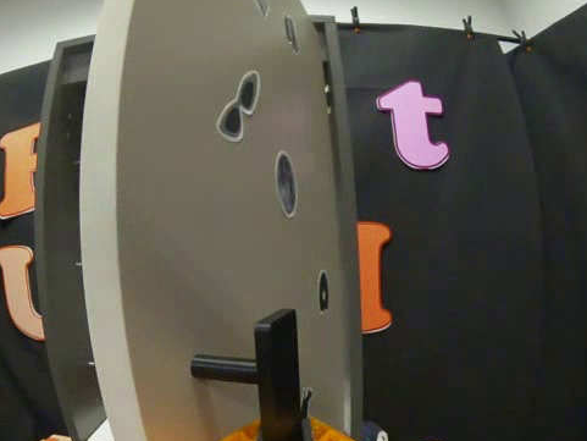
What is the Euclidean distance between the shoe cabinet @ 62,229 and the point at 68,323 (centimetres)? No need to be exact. 14 cm
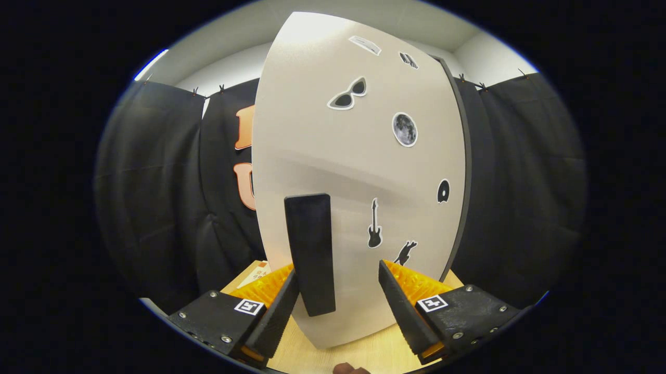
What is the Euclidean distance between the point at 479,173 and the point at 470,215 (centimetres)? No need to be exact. 28 cm
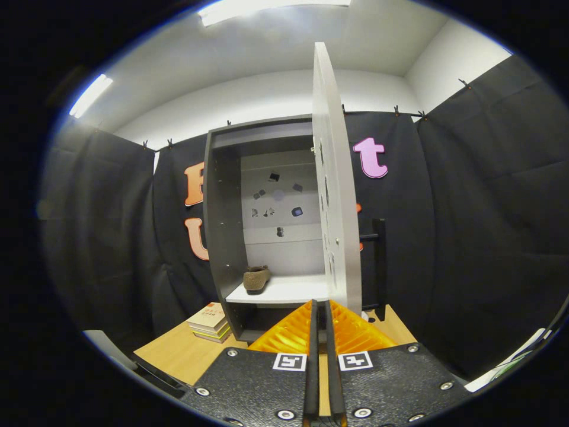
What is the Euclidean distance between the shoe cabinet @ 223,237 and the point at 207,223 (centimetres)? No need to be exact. 11 cm
